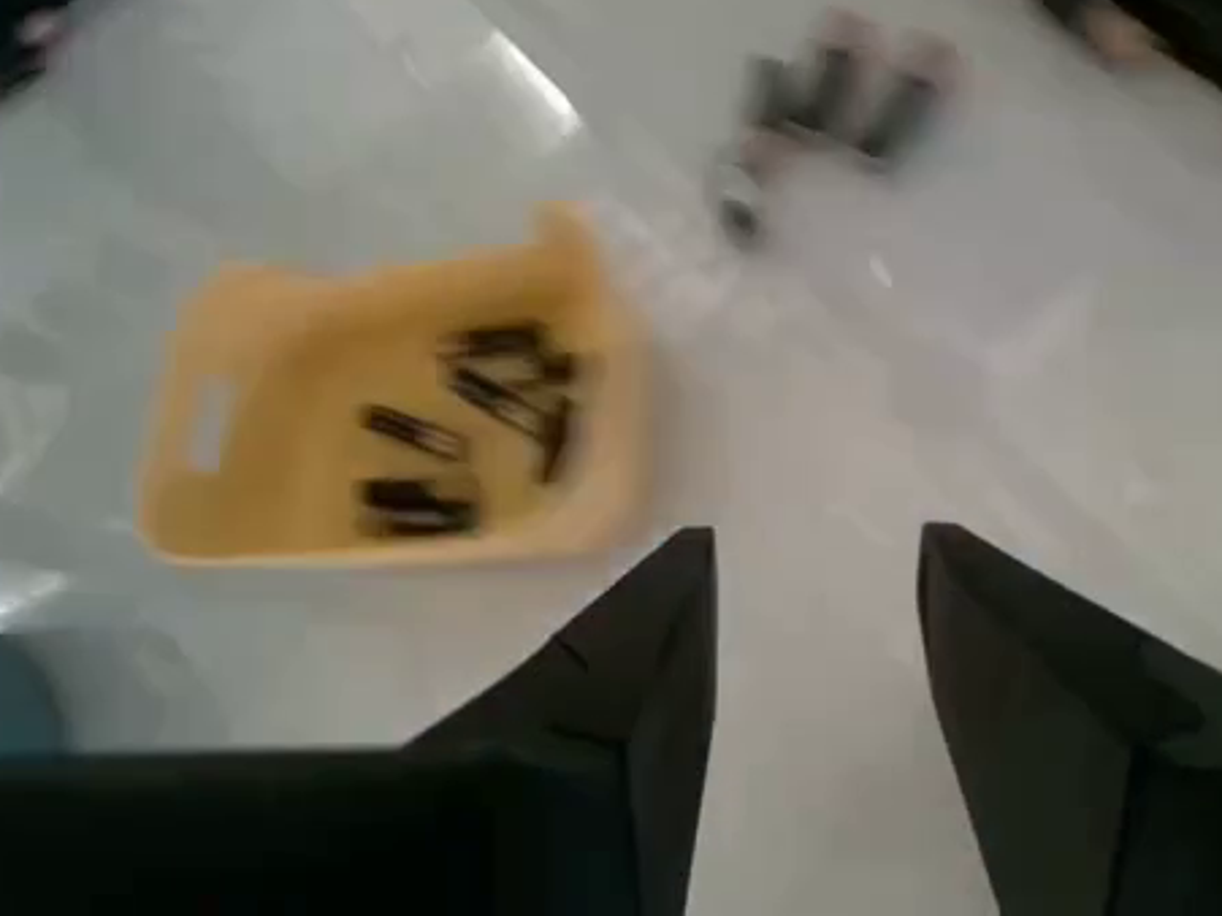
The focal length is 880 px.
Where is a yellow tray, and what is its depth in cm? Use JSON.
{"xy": [296, 348], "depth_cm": 30.8}
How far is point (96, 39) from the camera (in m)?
0.478
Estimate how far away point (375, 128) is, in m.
0.384
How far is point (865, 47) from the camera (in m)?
0.319
